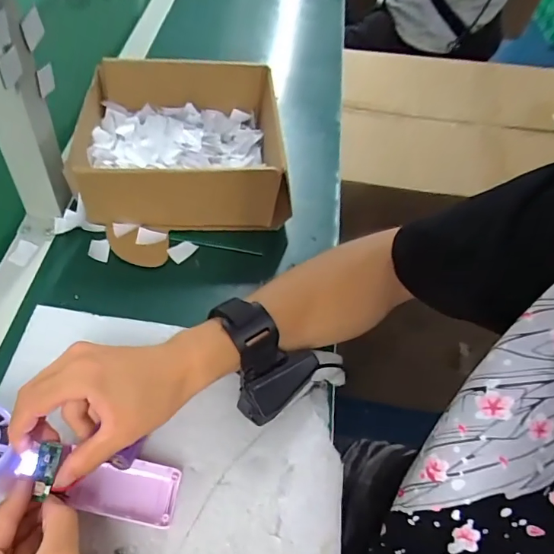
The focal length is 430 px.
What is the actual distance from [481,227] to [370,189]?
361mm

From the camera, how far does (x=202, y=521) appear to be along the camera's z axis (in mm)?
276

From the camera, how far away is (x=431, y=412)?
46.09 inches

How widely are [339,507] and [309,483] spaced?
0.03 m

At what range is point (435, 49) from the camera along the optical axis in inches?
47.70

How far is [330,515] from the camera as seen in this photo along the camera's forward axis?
29.2cm

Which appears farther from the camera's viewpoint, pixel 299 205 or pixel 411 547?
pixel 299 205

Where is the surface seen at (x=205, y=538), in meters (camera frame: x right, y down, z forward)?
(-0.048, 0.180, 0.269)

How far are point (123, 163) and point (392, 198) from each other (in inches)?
15.07

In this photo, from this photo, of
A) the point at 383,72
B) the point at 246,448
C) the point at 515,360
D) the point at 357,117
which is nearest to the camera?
the point at 515,360

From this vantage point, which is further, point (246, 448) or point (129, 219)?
point (129, 219)

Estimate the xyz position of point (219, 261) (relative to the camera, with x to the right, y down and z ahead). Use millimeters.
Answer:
(-61, -14, 454)

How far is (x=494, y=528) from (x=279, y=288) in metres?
0.21

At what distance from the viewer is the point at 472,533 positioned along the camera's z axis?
0.27 meters

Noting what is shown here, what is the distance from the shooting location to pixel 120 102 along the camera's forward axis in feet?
1.84

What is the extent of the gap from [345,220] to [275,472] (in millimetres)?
431

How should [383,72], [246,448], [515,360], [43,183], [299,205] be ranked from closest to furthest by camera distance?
1. [515,360]
2. [246,448]
3. [43,183]
4. [299,205]
5. [383,72]

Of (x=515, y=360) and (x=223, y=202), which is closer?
(x=515, y=360)

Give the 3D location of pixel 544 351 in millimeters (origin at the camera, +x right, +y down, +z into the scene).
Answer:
(148, 45, 272)

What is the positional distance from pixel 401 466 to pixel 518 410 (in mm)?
242

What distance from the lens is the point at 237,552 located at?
0.870 ft

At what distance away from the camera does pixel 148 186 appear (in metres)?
0.43

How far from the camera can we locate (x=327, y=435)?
1.102ft
